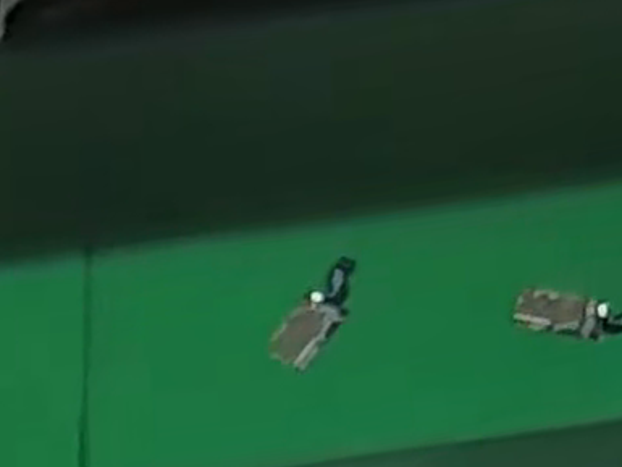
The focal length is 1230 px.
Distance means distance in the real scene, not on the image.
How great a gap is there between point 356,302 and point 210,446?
0.093m

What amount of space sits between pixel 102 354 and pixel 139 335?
18 mm

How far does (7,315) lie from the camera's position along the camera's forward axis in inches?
22.29

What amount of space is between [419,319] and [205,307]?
9.7cm

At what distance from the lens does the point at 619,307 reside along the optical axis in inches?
20.50

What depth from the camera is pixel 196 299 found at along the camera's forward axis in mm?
556

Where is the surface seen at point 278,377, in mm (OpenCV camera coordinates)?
(-13, 59, 512)

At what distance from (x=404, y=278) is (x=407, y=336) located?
0.131 feet

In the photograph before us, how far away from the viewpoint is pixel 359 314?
20.97 inches

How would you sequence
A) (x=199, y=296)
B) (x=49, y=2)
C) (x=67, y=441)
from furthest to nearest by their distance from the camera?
(x=49, y=2) → (x=199, y=296) → (x=67, y=441)

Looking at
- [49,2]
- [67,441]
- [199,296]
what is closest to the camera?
[67,441]

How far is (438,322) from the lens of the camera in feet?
1.712

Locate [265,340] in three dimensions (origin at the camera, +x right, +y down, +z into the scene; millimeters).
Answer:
(-19, 46, 530)

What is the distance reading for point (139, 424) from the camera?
50.1 cm

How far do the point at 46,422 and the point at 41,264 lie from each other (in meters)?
0.114

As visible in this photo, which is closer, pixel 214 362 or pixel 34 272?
pixel 214 362

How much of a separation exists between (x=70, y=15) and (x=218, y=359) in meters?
0.255

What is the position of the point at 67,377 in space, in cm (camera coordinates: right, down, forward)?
(-10.2, 6.0, 52.5)

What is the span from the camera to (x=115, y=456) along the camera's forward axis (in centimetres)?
49.1

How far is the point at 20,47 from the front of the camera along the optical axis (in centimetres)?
68.3

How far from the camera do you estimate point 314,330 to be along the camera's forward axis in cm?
52.8

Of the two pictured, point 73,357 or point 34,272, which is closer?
point 73,357

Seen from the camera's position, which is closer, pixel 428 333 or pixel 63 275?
pixel 428 333
